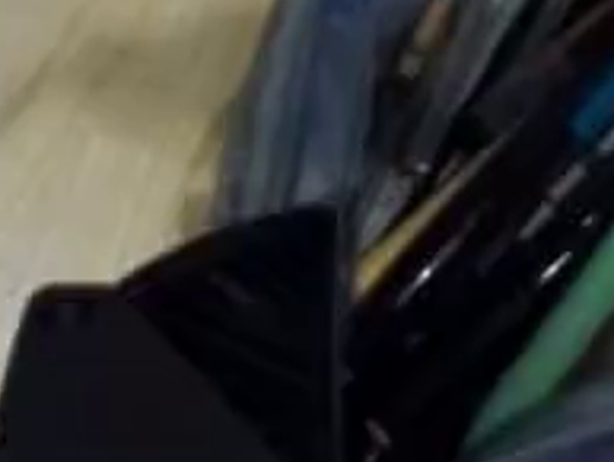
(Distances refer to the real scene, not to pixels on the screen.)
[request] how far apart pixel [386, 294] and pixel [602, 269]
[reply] Straight-line distance, pixel [386, 294] to pixel [602, 269]: 4.5 centimeters.
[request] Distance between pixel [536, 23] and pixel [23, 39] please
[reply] The real-world distance between pixel [536, 23] and pixel [23, 39] is approximately 12.4 centimeters.
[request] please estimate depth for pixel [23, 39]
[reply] The camera's distance to pixel [23, 39] comes out to 28.5 centimeters.
